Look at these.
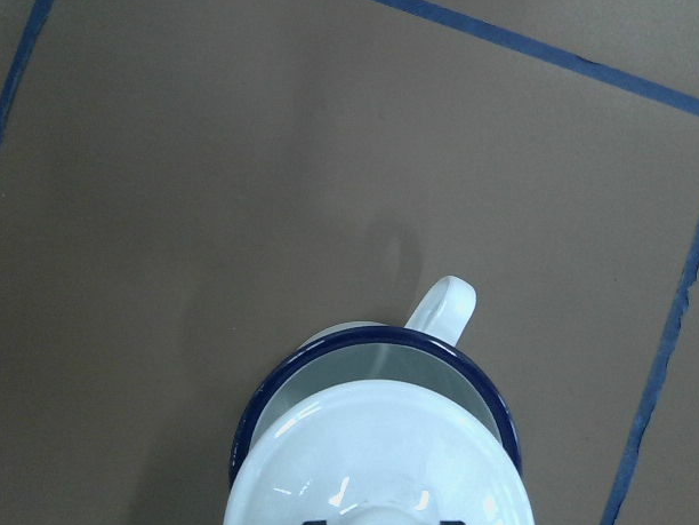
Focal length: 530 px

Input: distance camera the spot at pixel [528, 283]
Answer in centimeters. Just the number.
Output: 30.2
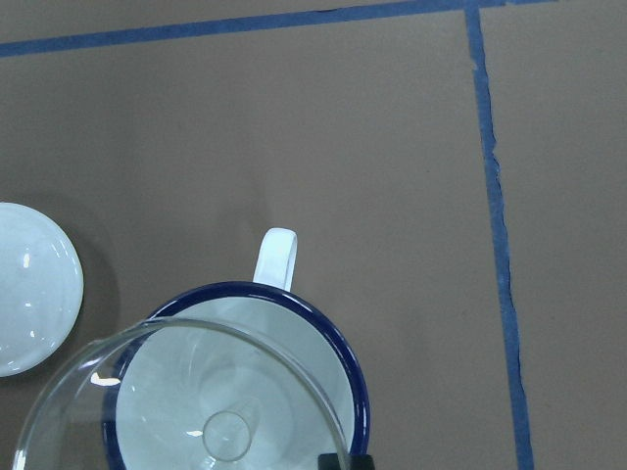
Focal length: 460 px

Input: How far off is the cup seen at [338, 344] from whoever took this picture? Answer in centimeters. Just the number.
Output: 19.3
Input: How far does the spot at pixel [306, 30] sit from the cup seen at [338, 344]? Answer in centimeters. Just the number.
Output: 21.3
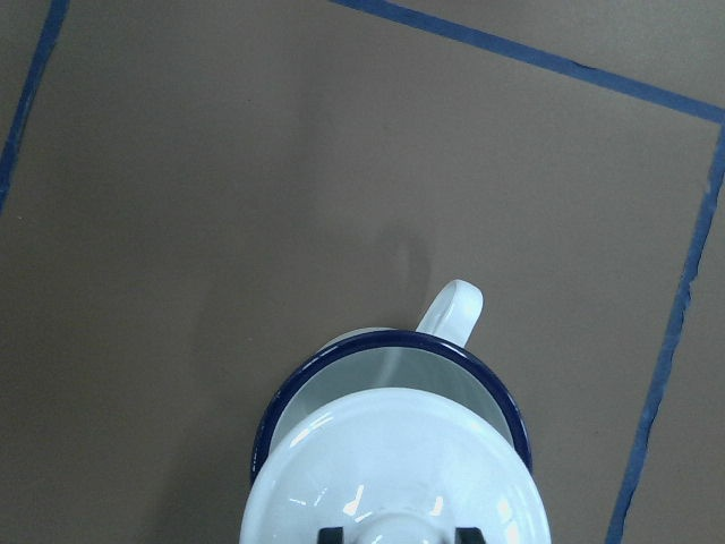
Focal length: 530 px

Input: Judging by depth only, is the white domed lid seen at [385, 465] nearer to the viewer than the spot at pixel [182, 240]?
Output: yes
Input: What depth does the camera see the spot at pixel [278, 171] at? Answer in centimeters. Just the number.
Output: 30.3
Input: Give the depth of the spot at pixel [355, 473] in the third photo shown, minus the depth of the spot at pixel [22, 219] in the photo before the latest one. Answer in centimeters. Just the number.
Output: -12.2
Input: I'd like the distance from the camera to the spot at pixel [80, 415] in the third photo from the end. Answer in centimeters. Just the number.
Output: 29.0
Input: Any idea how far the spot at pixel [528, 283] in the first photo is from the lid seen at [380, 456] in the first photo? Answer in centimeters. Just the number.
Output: 17.3
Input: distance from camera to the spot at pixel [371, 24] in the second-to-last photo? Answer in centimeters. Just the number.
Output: 30.1
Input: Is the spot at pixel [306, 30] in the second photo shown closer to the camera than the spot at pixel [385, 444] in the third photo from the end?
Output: no
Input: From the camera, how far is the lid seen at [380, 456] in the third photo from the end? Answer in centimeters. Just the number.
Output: 16.4
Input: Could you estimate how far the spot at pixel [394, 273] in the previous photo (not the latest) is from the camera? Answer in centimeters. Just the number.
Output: 28.5
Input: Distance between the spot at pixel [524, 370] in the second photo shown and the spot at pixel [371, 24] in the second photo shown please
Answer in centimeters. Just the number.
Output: 24.1
